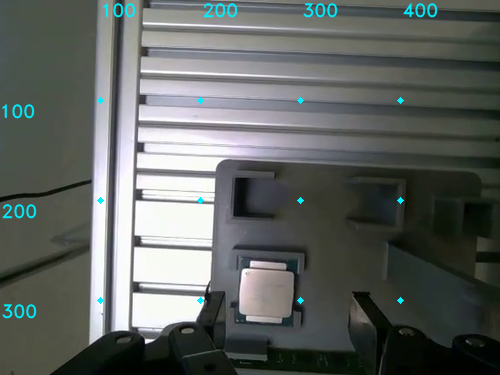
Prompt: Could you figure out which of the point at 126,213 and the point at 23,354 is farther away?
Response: the point at 23,354

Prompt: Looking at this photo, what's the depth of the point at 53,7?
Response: 115.9 cm

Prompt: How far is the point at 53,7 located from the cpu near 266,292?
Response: 128.7 cm

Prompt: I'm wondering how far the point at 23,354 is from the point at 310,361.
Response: 130.0 cm

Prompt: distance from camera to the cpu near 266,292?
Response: 27.2 cm

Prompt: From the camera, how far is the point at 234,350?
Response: 27.2 cm

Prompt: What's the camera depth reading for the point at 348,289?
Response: 28.4 cm

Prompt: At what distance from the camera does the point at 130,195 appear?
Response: 29.8 cm

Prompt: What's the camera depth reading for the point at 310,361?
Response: 27.1 cm

